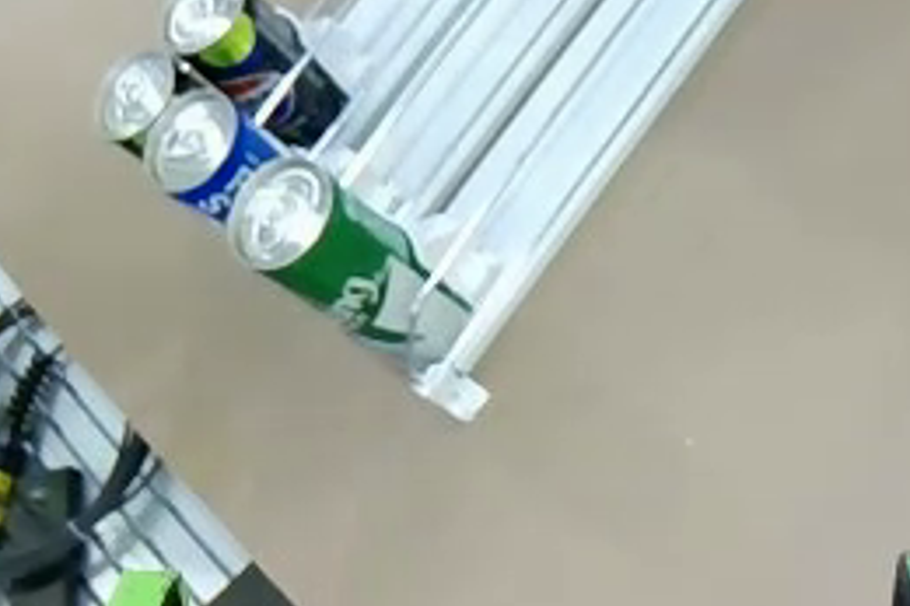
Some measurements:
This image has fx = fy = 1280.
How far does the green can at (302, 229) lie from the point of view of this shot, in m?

The green can at (302, 229) sits about 0.511 meters away.

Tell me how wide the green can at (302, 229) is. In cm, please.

Around 4.8 centimeters, I'd say.

